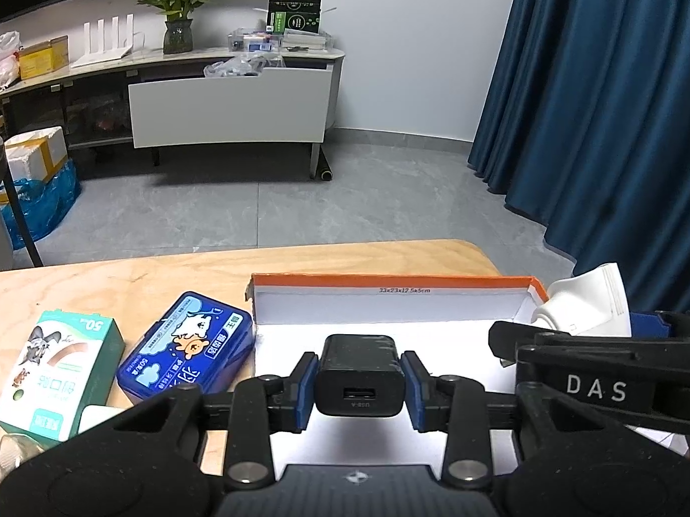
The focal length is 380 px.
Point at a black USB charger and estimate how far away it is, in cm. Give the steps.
Pixel: (360, 374)
Edge pixels: (317, 375), (404, 377)
Size in the image = √((404 − 317)² + (377 − 375)²) = 87 px
Physical size ≈ 3.1 cm
Depth = focal length × physical size ÷ size in the image = 380 × 3.1 ÷ 87 = 13.5 cm
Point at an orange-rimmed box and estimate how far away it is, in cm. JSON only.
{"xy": [391, 280], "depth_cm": 27.5}
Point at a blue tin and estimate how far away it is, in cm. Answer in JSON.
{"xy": [186, 344], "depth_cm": 21.8}
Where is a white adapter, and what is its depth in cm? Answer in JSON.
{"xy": [589, 302], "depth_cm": 17.0}
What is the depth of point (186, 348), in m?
0.216
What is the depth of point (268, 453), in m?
0.067
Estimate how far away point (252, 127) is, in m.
1.039
